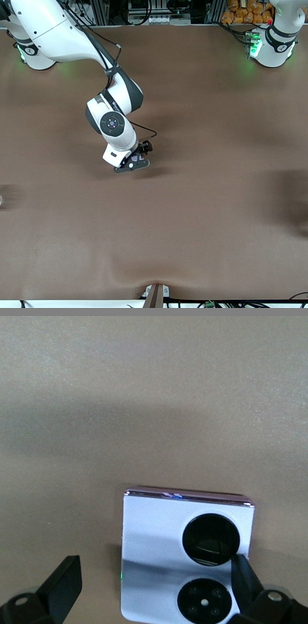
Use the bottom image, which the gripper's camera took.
<question>Where's the phone at (187, 555) relative to the claw, left or right?</question>
<answer>right</answer>
